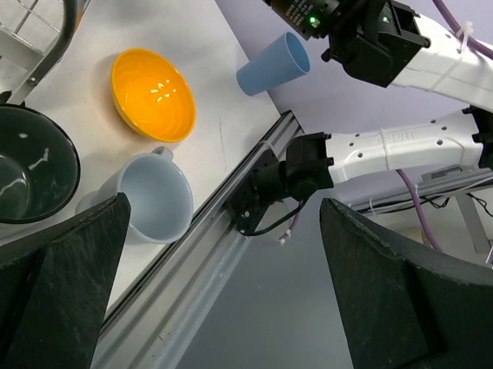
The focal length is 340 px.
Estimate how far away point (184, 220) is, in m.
0.334
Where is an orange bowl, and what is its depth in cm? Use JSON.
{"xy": [152, 95], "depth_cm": 45.9}
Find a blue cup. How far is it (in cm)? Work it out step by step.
Position in the image: (283, 61)
Edges: (238, 82), (303, 49)
Size in pixels = √((303 − 238)² + (82 − 49)²) = 73 px
Actual size ≈ 14.1 cm
Depth = focal length × actual size / size in pixels = 340 × 14.1 / 73 = 65.7 cm
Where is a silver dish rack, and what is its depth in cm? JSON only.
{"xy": [24, 0], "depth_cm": 38.0}
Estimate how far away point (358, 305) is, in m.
0.102
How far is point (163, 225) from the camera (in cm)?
34.0
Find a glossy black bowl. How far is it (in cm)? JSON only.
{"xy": [18, 158], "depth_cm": 29.8}
